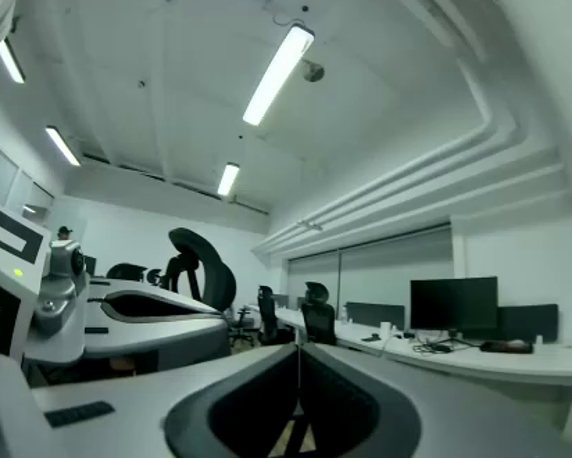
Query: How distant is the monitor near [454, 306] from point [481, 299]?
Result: Approximately 0.6 feet
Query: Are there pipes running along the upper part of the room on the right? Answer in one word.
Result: Yes
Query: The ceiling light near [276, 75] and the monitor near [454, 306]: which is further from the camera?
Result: The ceiling light
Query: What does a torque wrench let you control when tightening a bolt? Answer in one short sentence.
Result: It lets you control how much turning force is applied to the bolt.
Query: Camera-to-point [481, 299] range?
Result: Approximately 3.3 feet
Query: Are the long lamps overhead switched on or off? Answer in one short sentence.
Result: They are switched on.
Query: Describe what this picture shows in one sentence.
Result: A wide-angle view of a white-walled office with desks, black chairs and computer monitors, with dark gripper parts in the foreground and part of a white machine at the left.
